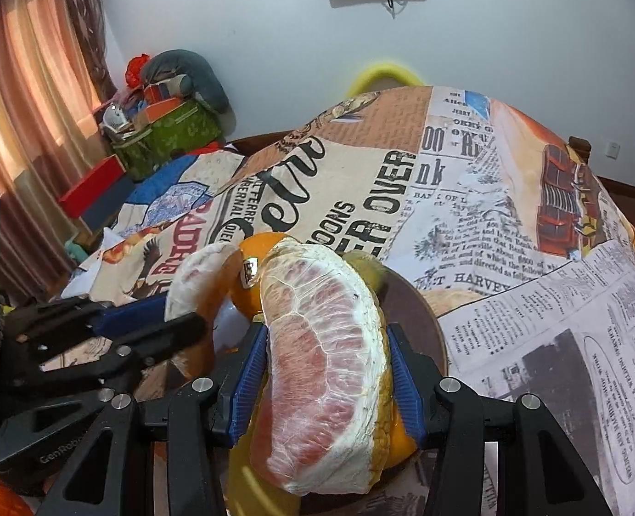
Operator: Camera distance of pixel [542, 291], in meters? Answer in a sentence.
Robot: Looking through the camera, pixel [542, 291] is about 0.170 meters away.
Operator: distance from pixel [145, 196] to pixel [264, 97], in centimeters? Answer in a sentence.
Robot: The real-world distance between pixel [145, 196] and pixel [264, 97] is approximately 89.6 centimeters.
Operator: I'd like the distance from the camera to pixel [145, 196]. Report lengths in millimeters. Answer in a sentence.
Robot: Pixel [145, 196] appears at a camera distance of 790 millimeters.
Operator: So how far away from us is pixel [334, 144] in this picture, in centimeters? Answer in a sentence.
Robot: Pixel [334, 144] is at a depth of 39.6 centimeters.
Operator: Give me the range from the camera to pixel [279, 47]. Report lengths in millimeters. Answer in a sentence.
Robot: Pixel [279, 47] lies at roughly 1093 millimeters from the camera.
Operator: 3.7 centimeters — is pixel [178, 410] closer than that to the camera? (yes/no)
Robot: No
